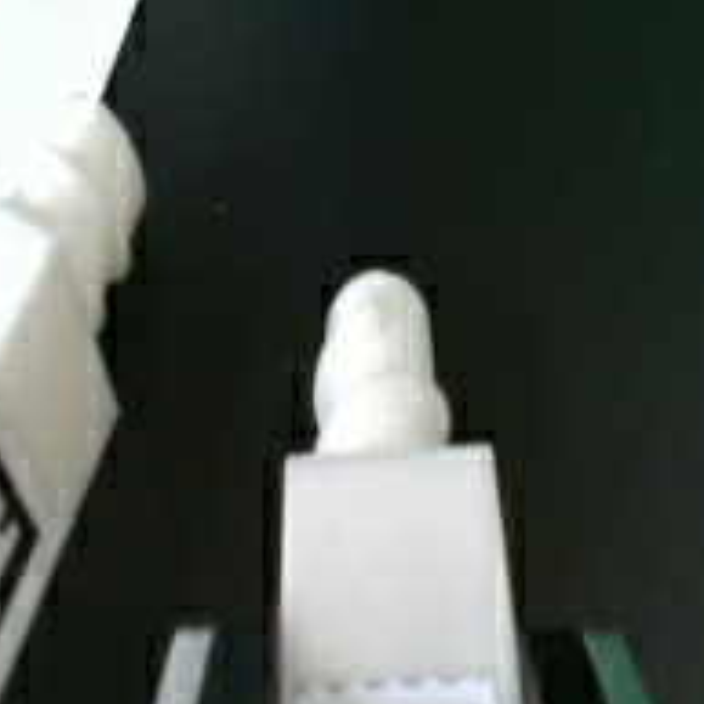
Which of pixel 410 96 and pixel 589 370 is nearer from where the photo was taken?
pixel 589 370

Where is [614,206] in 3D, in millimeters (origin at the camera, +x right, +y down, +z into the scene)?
(67, -21, 147)

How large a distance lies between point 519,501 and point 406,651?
5.4cm

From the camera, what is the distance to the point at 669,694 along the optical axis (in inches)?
4.08

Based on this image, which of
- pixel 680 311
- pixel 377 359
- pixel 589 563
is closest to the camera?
pixel 377 359

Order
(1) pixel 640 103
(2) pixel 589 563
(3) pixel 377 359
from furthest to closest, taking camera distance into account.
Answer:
(1) pixel 640 103
(2) pixel 589 563
(3) pixel 377 359

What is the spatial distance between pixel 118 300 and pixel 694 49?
0.539 feet

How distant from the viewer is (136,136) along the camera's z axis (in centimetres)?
15.9

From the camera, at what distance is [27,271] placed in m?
0.100

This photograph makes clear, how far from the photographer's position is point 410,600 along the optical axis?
0.074 m

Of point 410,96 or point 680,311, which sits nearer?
point 680,311

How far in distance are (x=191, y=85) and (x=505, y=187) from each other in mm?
89

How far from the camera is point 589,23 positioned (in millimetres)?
174

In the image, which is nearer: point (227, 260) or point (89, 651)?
point (89, 651)

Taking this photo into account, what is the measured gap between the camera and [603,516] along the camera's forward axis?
0.381ft

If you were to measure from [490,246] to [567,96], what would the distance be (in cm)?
4.1

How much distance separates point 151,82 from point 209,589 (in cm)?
9.4

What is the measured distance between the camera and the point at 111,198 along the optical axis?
0.124 metres

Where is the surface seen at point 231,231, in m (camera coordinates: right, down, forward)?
(-0.030, -0.017, 0.146)

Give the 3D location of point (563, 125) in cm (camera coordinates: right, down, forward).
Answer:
(5.8, -3.5, 15.8)

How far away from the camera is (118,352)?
13.3 centimetres

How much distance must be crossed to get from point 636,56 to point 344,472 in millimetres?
135

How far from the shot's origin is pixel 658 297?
136mm
